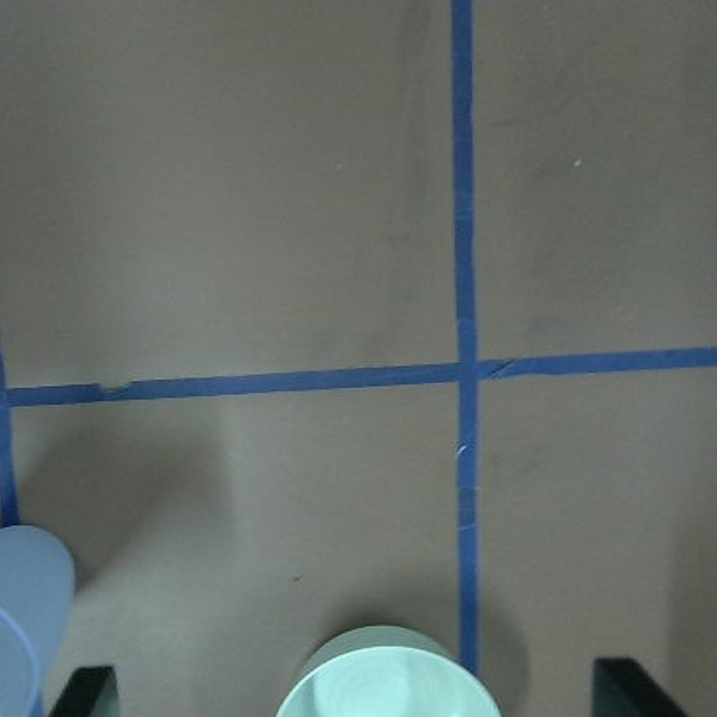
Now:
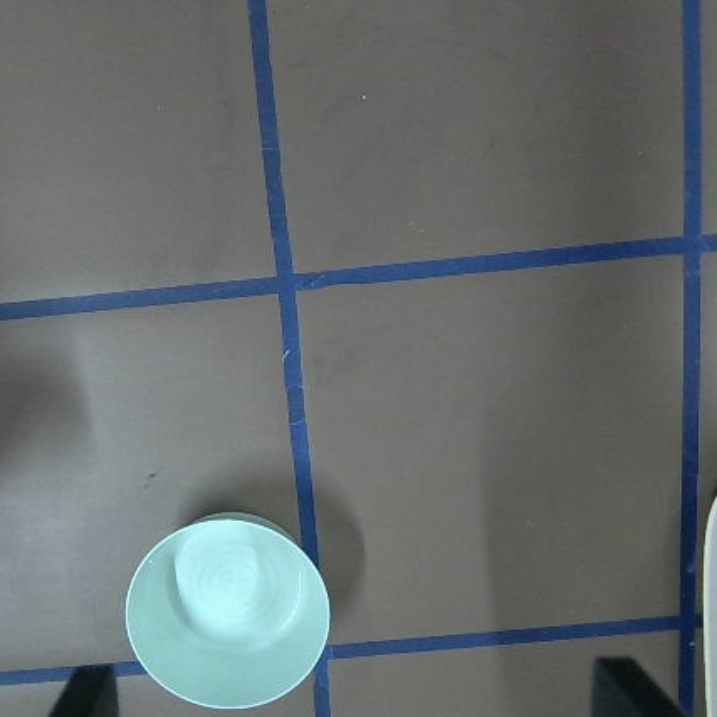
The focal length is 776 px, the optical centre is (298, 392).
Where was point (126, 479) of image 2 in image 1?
[268, 582]
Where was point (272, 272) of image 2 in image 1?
[454, 358]
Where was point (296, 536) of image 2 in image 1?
[456, 653]
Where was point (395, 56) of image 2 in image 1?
[616, 119]
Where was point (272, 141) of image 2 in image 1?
[466, 211]
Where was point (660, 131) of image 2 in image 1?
out of view
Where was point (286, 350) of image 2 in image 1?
[461, 445]
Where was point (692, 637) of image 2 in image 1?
out of view
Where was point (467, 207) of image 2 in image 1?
[684, 293]
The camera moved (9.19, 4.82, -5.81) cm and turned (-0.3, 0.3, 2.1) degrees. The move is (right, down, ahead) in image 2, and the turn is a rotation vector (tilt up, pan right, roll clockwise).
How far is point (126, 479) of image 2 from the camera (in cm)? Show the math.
Same point in image 1: (268, 582)
Lens distortion: small
Corrected for the turn = (268, 582) rotated by (0.3, -0.3, -2.1) degrees = (271, 579)
Shift in x = 271 - 126 = 145 px
Pixels from centre = 271 - 298 = -27 px
Depth = (focal length * move right - pixels from centre * move ahead) / shift = (776 * 9.19 - (-27) * (-5.81)) / 145 = (7131.44 - 156.87) / 145 = 6974.57 / 145 = 48.1 cm
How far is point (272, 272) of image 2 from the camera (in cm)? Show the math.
Same point in image 1: (454, 358)
Lens distortion: small
Corrected for the turn = (454, 358) rotated by (0.3, -0.3, -2.1) degrees = (448, 348)
Shift in x = 448 - 272 = 176 px
Pixels from centre = 448 - 298 = 150 px
Depth = (focal length * move right - pixels from centre * move ahead) / shift = (776 * 9.19 - 150 * (-5.81)) / 176 = (7131.44 - (-871.5)) / 176 = 8002.94 / 176 = 45.5 cm
